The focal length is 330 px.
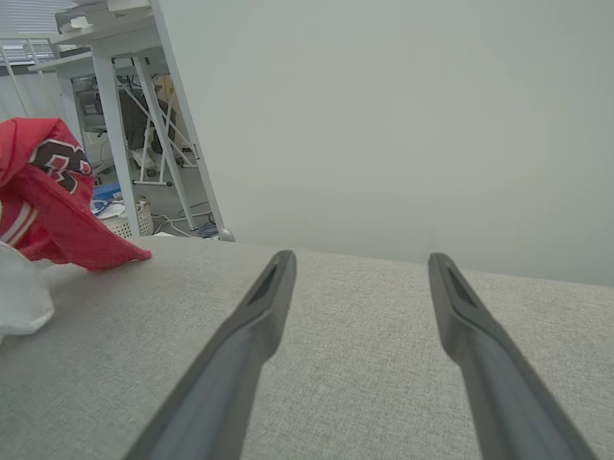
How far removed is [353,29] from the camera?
492mm

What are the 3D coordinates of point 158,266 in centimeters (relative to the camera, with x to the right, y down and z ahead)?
(-19.2, 4.8, 45.4)

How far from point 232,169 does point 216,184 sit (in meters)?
0.073

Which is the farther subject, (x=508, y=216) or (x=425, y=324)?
(x=508, y=216)

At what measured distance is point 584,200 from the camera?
43.1cm

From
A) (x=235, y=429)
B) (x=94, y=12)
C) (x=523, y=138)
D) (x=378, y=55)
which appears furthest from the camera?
(x=94, y=12)

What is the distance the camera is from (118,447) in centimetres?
22.1

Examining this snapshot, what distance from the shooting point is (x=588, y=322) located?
243mm

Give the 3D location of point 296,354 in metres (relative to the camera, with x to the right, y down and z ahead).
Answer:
(-0.008, 0.098, 0.261)

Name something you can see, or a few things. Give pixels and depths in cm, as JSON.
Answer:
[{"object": "garment", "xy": [8, 211], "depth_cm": 35.9}]

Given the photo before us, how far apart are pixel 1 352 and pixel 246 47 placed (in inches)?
21.46

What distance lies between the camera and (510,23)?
1.275 feet

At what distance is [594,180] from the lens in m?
0.414

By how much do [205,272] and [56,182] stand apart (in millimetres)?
179

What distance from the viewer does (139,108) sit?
7.791 ft

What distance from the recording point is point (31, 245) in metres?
0.389

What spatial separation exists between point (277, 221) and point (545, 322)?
582 millimetres

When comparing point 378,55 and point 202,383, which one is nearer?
point 202,383
